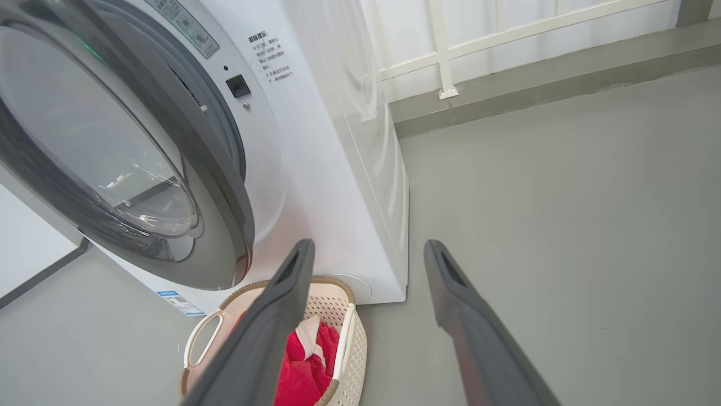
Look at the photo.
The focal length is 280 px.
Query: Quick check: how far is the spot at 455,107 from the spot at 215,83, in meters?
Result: Around 0.947m.
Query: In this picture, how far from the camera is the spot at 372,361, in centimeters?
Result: I'd say 50.6cm.
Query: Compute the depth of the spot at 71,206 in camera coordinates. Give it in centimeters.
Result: It's about 46.3cm away.
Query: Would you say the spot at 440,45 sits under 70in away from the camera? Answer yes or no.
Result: Yes
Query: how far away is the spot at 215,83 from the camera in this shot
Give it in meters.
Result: Close to 0.332m.
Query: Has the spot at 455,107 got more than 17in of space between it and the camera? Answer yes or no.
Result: Yes
